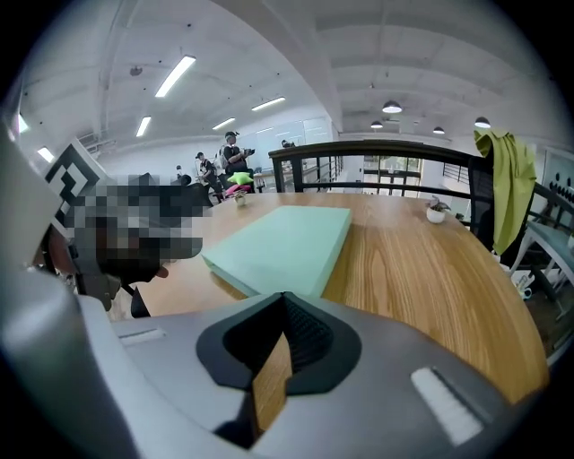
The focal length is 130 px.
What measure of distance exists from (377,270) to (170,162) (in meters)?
6.215

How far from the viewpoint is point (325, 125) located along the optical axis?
4118 millimetres

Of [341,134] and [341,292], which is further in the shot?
[341,134]

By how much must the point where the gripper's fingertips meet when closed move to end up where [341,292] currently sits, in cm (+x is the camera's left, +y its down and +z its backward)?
(-9.4, 5.4, -8.6)

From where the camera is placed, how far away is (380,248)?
0.263 meters

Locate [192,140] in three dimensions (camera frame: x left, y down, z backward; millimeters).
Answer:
(3871, -3504, -4350)

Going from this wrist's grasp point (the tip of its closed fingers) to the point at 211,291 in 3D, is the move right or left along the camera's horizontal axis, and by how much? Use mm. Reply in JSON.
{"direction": "left", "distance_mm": 134}

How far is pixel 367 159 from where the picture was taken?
5924mm

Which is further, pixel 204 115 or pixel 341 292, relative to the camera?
pixel 204 115

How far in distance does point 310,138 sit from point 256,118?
7.912ft

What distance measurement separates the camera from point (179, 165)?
4.141 meters

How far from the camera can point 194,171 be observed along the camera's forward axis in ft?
15.378

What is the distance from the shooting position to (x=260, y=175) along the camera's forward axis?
2.151 m

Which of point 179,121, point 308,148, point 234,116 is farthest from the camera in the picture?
point 234,116

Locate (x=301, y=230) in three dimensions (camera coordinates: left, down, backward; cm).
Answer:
(-3.2, 1.1, -27.9)

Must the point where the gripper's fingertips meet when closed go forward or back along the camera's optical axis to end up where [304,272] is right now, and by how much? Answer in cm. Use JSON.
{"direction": "forward", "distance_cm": 6.9}

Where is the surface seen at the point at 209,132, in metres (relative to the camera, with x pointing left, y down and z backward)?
(3.475, -4.206, -4.898)

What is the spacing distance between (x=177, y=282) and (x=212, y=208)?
0.586 meters

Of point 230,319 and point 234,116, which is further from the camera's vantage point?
point 234,116

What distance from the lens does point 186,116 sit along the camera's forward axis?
338.4cm

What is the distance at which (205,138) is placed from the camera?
4872mm

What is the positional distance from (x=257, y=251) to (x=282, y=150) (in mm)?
759

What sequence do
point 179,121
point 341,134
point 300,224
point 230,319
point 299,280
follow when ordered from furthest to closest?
1. point 341,134
2. point 179,121
3. point 300,224
4. point 299,280
5. point 230,319

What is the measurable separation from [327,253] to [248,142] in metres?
6.383

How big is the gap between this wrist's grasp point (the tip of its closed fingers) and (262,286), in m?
0.066

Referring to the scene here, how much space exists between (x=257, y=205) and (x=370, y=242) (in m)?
0.514

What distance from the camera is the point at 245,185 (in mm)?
1907
